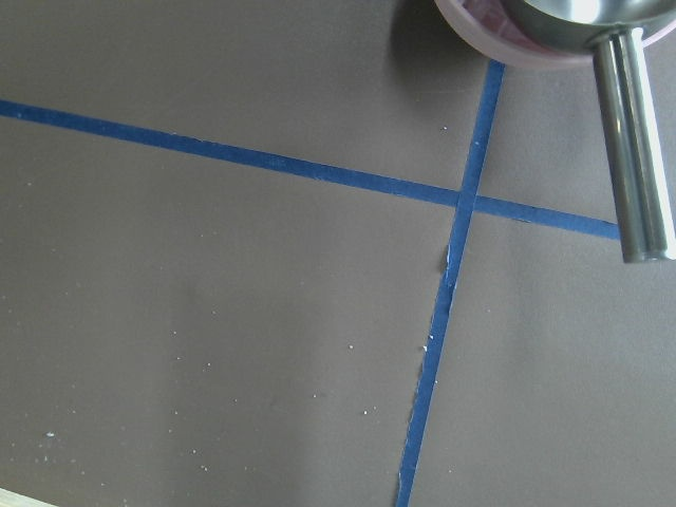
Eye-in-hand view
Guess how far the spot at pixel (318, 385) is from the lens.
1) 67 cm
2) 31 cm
2)
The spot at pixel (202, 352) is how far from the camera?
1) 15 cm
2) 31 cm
2)
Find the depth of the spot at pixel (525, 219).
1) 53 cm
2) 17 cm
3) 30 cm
3)
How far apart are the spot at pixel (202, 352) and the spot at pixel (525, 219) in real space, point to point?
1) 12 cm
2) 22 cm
2)
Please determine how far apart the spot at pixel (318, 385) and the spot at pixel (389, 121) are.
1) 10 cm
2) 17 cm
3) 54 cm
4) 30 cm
2)
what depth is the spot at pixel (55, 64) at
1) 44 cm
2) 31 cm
2)
